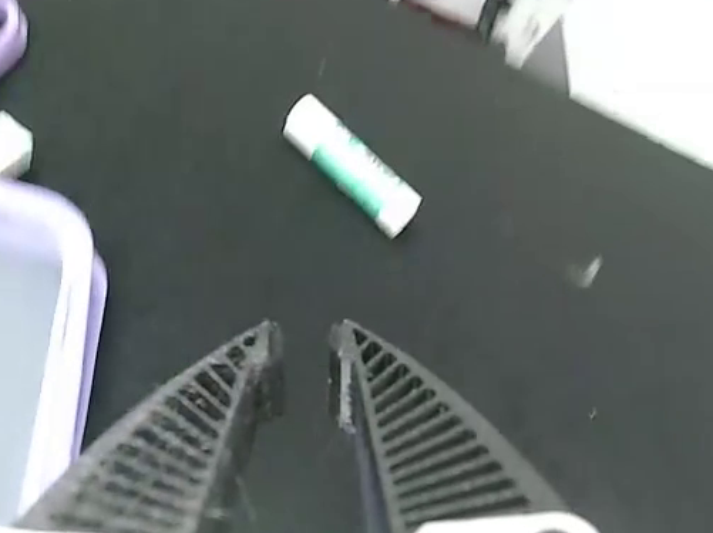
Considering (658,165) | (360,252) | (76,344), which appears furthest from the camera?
(658,165)

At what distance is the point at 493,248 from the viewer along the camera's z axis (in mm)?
342

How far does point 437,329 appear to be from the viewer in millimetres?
300

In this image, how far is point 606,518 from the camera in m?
0.28

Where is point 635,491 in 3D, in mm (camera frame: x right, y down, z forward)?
(125, 101, 293)

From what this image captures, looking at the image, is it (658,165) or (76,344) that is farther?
(658,165)

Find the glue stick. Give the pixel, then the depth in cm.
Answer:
(352, 164), 31.6 cm

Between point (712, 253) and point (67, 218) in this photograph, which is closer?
point (67, 218)

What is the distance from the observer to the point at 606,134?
0.44 meters

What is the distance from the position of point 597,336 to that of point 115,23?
0.30 meters

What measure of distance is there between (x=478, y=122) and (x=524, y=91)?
0.06m

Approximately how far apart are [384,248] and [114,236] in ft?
0.41

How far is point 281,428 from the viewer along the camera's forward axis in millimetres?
249

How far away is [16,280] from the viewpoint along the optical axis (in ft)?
0.78

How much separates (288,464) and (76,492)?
16.3cm

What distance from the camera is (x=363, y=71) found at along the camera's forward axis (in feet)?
1.24

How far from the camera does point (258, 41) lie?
358 millimetres

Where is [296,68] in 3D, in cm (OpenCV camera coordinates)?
(-3.4, -11.1, 35.8)
